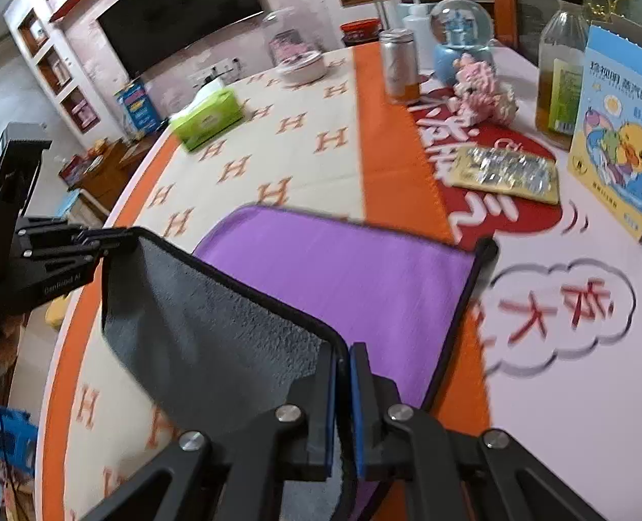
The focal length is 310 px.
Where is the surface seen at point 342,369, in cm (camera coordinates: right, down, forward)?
(0.8, 4.2, 11.5)

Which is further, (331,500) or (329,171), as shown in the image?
(329,171)

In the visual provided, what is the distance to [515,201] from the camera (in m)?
0.255

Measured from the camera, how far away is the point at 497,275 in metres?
0.220

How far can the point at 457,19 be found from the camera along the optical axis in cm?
32.1

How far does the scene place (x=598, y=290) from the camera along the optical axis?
179 millimetres

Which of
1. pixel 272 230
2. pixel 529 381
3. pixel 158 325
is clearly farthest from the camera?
pixel 272 230

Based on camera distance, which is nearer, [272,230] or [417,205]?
[417,205]

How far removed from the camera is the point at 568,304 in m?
0.184

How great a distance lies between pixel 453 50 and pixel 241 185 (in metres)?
0.370

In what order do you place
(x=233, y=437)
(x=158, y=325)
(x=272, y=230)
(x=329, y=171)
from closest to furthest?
(x=233, y=437), (x=158, y=325), (x=272, y=230), (x=329, y=171)

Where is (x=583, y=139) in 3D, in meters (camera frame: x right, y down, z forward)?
(0.260, -0.126, 0.211)

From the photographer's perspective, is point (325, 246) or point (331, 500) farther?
point (325, 246)

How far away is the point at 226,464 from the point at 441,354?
0.167m

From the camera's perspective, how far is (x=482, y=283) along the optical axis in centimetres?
22.1

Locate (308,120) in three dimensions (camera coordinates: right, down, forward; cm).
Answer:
(-2.3, -21.9, 45.4)

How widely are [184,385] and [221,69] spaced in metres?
2.191

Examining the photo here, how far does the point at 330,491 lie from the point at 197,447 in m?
0.106

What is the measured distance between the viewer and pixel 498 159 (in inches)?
11.12

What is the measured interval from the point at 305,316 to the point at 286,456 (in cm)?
7.5

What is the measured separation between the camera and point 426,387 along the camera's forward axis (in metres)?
0.184

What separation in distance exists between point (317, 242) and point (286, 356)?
0.159 meters

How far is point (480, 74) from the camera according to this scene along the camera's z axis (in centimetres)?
28.8
